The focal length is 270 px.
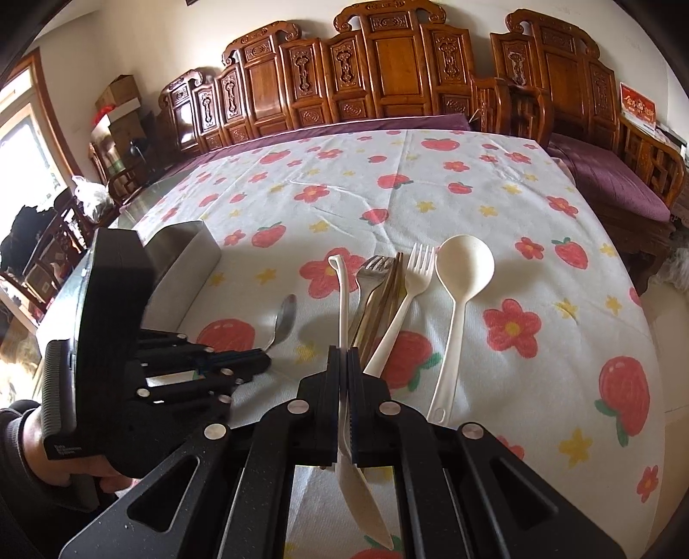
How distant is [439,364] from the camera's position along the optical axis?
0.602 ft

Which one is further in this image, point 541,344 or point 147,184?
point 147,184

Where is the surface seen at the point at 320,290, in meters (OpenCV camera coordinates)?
(-0.022, 0.000, 0.256)

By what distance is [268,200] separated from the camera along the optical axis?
0.412 metres

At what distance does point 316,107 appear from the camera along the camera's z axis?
108.6 centimetres

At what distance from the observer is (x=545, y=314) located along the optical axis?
0.184 metres

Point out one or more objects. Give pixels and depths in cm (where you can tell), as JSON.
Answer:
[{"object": "table", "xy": [430, 180], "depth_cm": 35.3}, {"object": "cream fork", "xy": [412, 292], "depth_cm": 23.0}, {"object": "cream plastic spoon", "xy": [343, 297]}, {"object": "cream ladle-like spoon", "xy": [456, 297], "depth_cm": 21.3}]

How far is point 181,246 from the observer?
14.04 inches

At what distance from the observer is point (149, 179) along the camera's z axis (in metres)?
1.409

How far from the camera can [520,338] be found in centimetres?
17.8

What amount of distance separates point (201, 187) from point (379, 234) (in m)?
0.525

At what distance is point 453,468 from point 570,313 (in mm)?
212

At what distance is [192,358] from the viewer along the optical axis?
168 mm

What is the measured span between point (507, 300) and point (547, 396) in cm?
9.3

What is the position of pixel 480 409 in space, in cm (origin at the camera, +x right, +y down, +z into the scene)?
(9.5, 8.3, 15.3)

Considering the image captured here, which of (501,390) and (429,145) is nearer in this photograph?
(501,390)

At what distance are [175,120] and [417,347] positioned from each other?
209.7 centimetres

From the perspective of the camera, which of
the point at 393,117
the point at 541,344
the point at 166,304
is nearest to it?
the point at 541,344
